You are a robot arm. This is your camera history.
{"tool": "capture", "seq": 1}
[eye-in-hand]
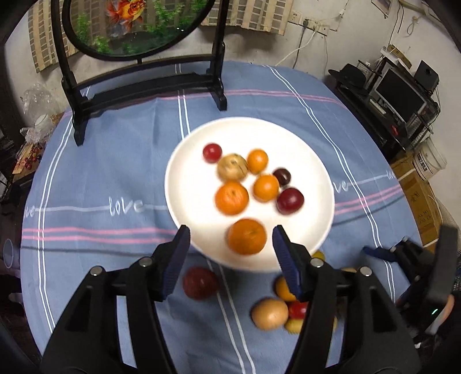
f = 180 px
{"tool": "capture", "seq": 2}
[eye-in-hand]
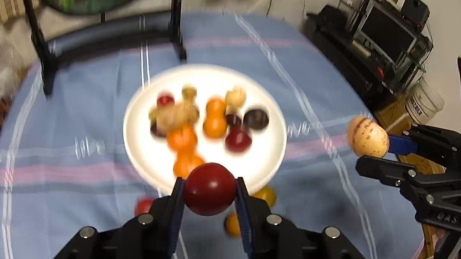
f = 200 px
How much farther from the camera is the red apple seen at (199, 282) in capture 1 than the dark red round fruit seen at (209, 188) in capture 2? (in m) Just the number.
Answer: 0.064
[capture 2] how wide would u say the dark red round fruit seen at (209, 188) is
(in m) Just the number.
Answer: 0.029
